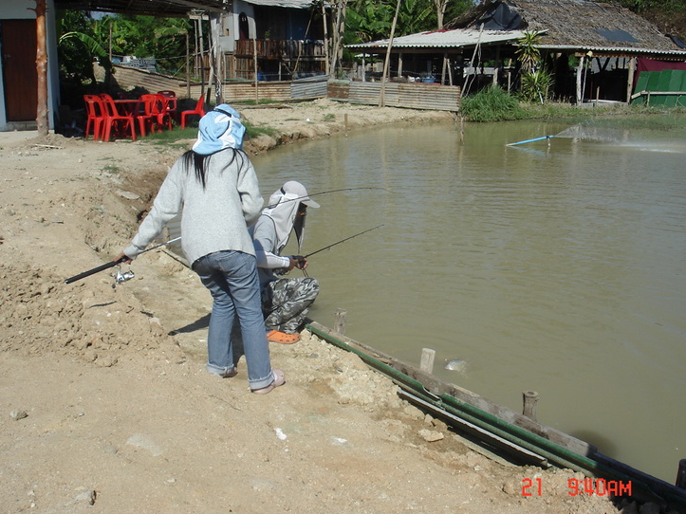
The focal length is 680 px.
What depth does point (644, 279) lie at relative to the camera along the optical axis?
7.97 meters

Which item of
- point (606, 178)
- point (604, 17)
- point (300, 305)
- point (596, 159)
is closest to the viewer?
point (300, 305)

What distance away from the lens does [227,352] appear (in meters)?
4.72

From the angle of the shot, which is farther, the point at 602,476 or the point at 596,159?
the point at 596,159

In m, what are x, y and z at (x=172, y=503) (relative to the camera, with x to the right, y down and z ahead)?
(-0.78, 1.13, 3.14)

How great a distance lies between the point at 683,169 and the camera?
49.3 ft

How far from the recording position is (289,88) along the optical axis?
96.7 ft

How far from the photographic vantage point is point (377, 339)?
654 cm

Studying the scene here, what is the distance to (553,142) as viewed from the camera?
20.2m

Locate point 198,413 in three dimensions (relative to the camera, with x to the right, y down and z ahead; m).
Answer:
(-0.86, 0.93, 4.06)

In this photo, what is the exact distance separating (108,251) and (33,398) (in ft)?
12.8

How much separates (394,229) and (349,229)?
26.3 inches

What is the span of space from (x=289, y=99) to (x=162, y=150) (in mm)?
16571

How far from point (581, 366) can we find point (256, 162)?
39.0 ft

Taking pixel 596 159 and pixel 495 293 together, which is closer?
pixel 495 293

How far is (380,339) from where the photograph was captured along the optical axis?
6.55 meters

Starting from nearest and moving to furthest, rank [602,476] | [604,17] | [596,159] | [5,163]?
[602,476] < [5,163] < [596,159] < [604,17]

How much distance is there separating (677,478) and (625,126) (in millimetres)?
23138

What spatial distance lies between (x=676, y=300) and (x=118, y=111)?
41.4 ft

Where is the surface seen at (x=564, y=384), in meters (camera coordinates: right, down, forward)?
(1.85, 1.07, 5.67)

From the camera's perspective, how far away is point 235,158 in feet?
13.7

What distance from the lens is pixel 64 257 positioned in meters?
6.46

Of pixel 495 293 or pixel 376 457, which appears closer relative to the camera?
pixel 376 457
